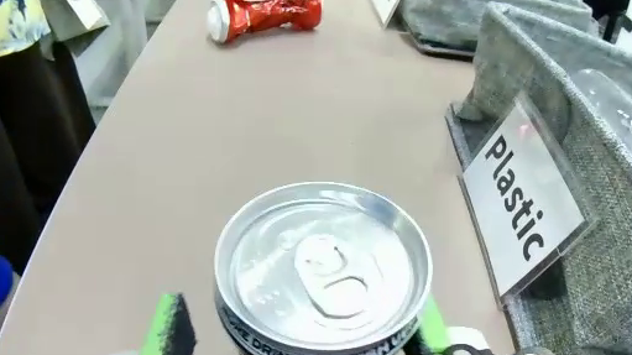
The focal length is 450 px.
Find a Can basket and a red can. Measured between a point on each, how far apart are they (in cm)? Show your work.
Can basket: at (440, 20), depth ≈ 44.1 cm
Red can: at (294, 9), depth ≈ 47.8 cm
Gap in the image plane ≈ 15.8 cm
Depth gap = 47.8 - 44.1 = 3.7 cm
Straight-line distance = √(gap in the image plane² + depth gap²) = √(15.8² + 3.7²) = 16.2 cm
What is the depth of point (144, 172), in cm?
32.2
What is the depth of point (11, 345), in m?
0.214
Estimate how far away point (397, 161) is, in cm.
33.4
